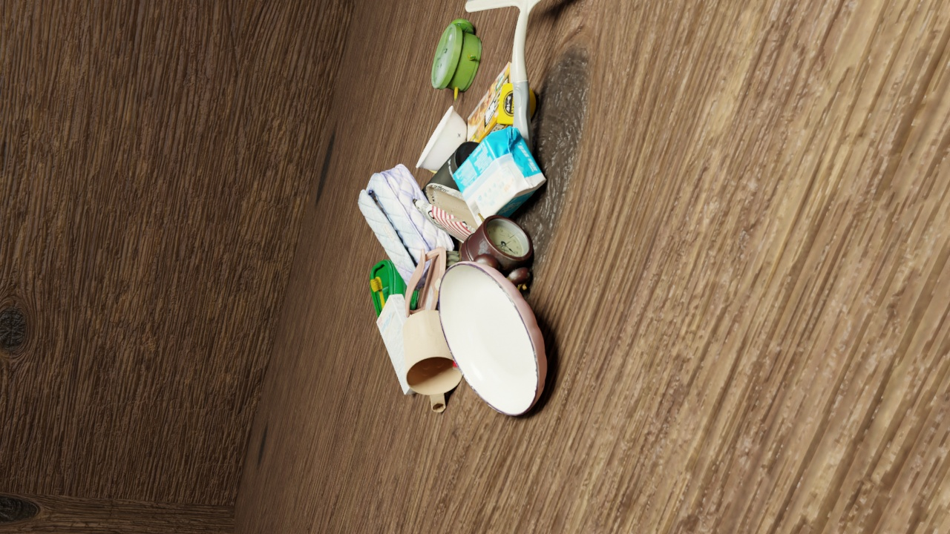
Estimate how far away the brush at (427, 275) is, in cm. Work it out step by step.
Opposite edges: (442, 247), (409, 314)
Actual span across the view: about 11.7 cm
Span in pixels = sqrt((442 - 409)^2 + (314 - 247)^2) = 75 px
Focal length: about 680 px
Depth = focal length * actual span / span in pixels = 680 * 11.7 / 75 = 106.1 cm
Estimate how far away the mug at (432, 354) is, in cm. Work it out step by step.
Opposite edges: (409, 314), (444, 409)
Actual span across the view: about 15.4 cm
Span in pixels = sqrt((444 - 409)^2 + (409 - 314)^2) = 101 px
Depth = focal length * actual span / span in pixels = 680 * 15.4 / 101 = 103.7 cm
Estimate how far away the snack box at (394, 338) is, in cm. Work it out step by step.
Opposite edges: (396, 294), (404, 394)
Actual span across the view: about 17.5 cm
Span in pixels = sqrt((404 - 396)^2 + (394 - 294)^2) = 100 px
Depth = focal length * actual span / span in pixels = 680 * 17.5 / 100 = 119.0 cm
